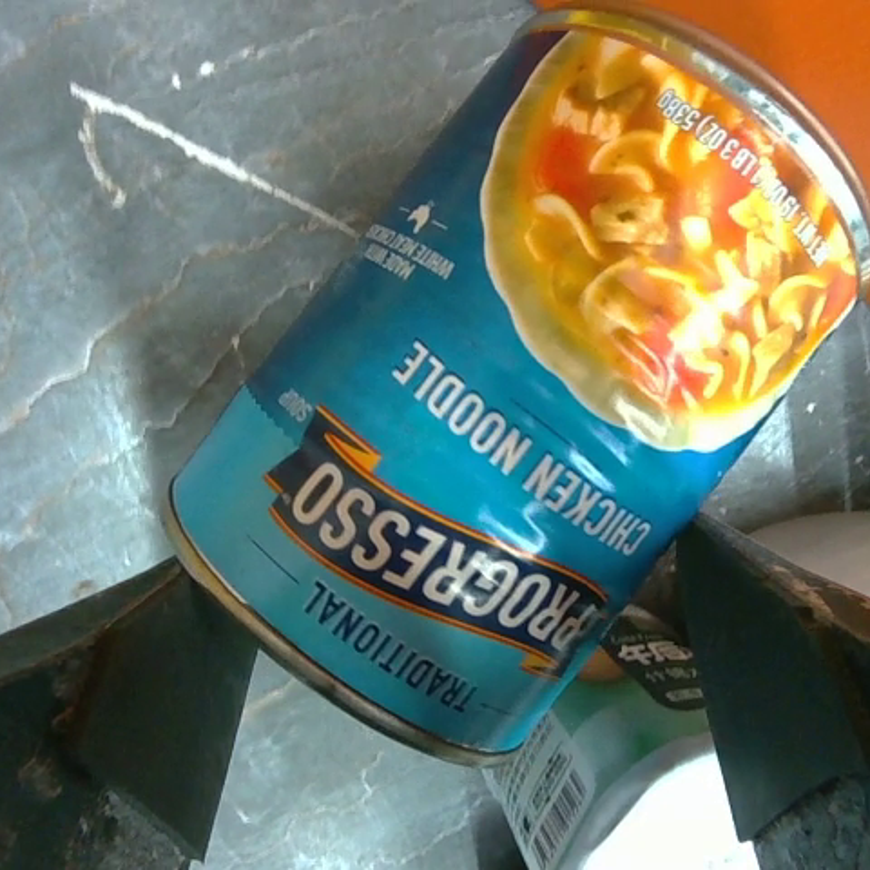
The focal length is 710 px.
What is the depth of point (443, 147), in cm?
11.2
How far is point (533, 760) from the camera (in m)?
0.164
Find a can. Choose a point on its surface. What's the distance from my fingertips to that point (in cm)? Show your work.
Where the fingertips would meet: at (471, 525), depth: about 14.9 cm
Can: at (457, 466), depth: about 9.6 cm
Forward = object depth - fingertip depth = 9.6 - 14.9 = -5.3 cm
Right of the fingertips: about -0.1 cm
Down from the fingertips: about -1.5 cm
Total distance = sqrt(forward^2 + right^2 + down^2) = sqrt((-5.3)^2 + (-0.1)^2 + (-1.5)^2) = 5.5 cm
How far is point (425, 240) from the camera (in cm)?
10.3
